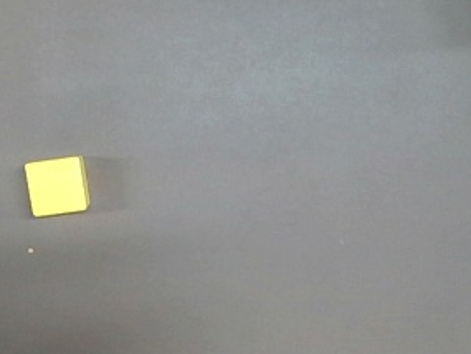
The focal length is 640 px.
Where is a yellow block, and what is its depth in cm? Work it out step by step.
Pixel: (58, 186)
Opposite edges: (29, 190), (86, 182)
Size in pixels = sqrt((86 - 29)^2 + (190 - 182)^2) = 58 px
Actual size: about 5.3 cm
Depth = focal length * actual size / size in pixels = 640 * 5.3 / 58 = 58.5 cm
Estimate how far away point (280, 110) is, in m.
0.622
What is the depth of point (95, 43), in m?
0.609
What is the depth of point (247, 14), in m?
0.605
